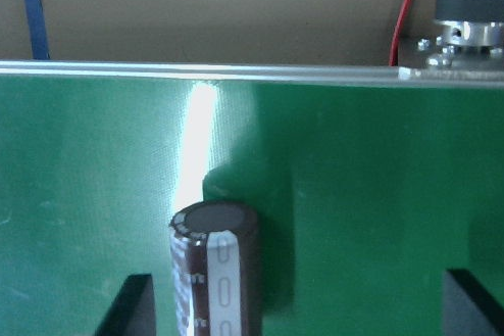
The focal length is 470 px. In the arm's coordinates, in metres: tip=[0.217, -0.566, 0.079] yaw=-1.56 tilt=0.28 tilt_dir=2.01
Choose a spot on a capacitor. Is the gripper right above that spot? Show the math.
Capacitor: at (216, 281)
Going straight down, the gripper lands at: (298, 271)
Offset right in the image ~ -0.023 m
Offset up in the image ~ 0.006 m (measured parallel to the ground, though from here the point appears below the landing spot)
Image right, in the arm's axes = (cos(yaw), sin(yaw)) = (cos(-1.56), sin(-1.56)) = (0.011, -1.000)
Image up, in the arm's axes = (-sin(yaw), cos(yaw)) = (1.000, 0.011)
Move = offset right * image right + offset up * image up = -0.023 * (0.011, -1.000) + 0.006 * (1.000, 0.011) = (0.006, 0.023) m
Target = tip + move = (0.217, -0.566) + (0.006, 0.023) = (0.223, -0.543) m
Length of the move = sqrt(0.006**2 + 0.023**2) = 0.024 m
Lined up (within 0.02 m)? 0.024 >= 0.02, so no
